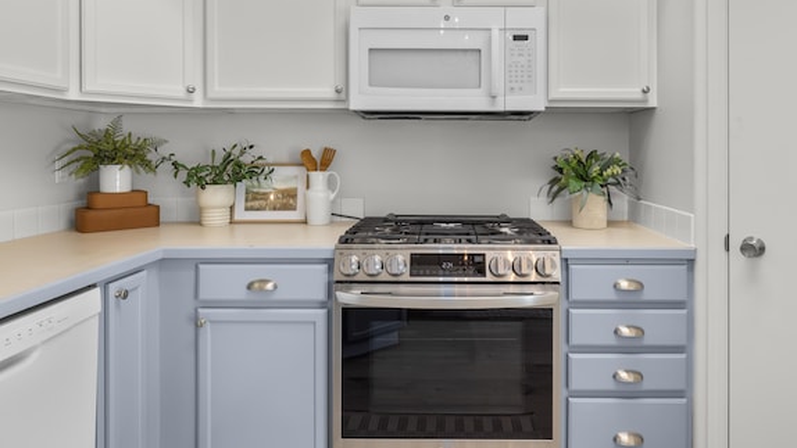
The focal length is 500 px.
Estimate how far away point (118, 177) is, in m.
2.144
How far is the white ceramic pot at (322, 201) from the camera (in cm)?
227.1
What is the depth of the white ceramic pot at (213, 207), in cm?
223.0
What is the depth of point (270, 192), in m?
2.352
